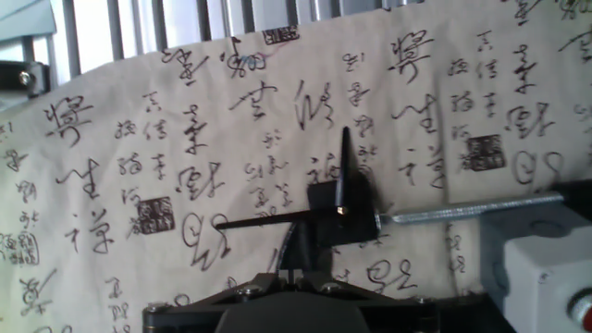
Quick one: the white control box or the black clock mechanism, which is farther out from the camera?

black clock mechanism

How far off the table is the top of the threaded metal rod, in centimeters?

1.6

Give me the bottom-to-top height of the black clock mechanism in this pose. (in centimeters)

3.0

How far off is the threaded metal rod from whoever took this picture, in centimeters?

35.8

